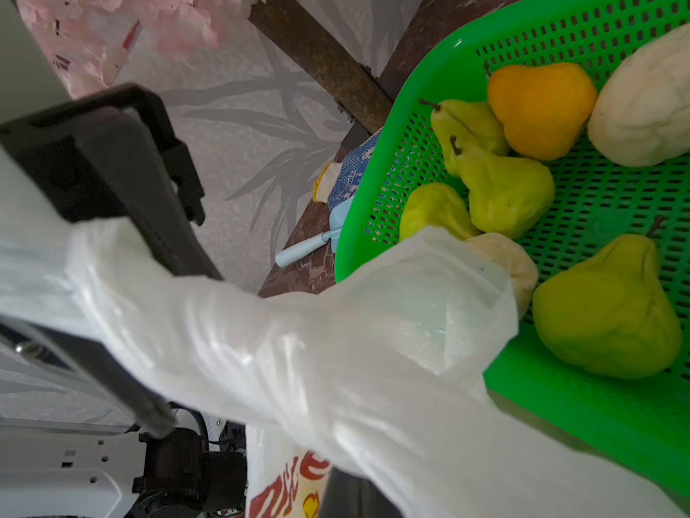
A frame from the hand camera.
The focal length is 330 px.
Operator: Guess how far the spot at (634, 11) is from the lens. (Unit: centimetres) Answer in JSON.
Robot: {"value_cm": 21.3}
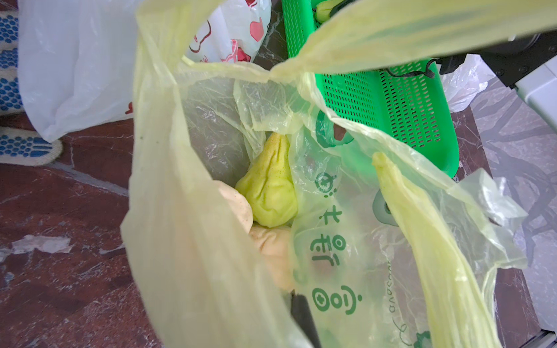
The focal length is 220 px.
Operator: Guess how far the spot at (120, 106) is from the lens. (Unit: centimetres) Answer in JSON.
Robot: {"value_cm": 17.9}
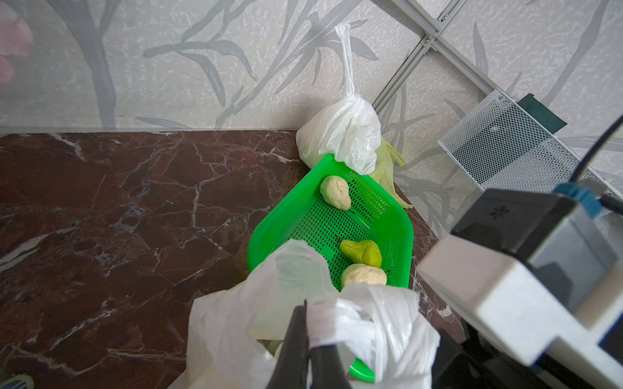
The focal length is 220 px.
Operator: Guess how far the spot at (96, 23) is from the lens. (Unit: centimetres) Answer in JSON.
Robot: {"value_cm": 30.3}
